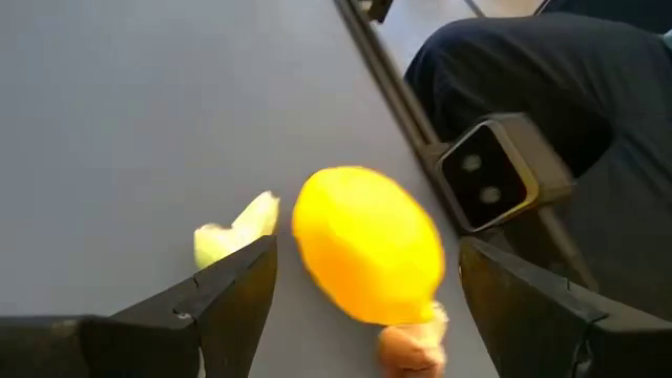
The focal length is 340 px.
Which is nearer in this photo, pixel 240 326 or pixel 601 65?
pixel 240 326

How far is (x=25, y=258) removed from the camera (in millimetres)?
122

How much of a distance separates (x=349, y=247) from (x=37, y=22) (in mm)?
198

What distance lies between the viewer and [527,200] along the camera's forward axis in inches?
5.45

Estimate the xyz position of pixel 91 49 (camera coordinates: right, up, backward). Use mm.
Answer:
(-128, 74, -174)

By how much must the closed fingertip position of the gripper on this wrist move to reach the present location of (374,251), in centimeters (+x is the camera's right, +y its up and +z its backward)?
(0.2, -0.1, -0.5)

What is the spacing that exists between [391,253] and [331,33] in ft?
0.591

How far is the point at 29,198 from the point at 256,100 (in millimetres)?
108

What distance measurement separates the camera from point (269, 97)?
192 millimetres

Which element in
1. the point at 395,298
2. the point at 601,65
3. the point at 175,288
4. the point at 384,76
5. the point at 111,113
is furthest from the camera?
the point at 601,65

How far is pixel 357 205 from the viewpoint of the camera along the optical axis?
4.77 inches

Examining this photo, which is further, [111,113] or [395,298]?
[111,113]

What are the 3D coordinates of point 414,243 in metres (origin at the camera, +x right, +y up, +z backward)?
(0.026, -0.018, -0.120)

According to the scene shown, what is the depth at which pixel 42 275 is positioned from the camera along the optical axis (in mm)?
121

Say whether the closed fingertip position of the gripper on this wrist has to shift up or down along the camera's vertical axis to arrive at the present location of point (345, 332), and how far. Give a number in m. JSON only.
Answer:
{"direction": "down", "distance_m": 0.039}

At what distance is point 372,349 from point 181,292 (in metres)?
0.096

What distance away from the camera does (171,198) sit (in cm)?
14.8

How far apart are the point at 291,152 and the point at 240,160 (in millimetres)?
26

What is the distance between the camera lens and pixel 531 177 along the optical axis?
0.137m

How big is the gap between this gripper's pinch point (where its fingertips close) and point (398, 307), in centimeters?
2.3

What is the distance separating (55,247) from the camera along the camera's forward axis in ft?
0.415

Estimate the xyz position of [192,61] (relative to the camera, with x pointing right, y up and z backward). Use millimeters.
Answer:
(-82, 73, -189)

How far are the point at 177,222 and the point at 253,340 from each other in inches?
3.23

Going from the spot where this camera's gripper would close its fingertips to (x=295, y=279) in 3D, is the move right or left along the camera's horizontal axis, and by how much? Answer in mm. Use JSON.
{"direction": "left", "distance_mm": 29}

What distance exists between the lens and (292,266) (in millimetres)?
148

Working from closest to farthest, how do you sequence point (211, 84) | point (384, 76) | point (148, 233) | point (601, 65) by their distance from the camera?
point (148, 233)
point (211, 84)
point (384, 76)
point (601, 65)

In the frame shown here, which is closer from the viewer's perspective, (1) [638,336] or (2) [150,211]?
(1) [638,336]
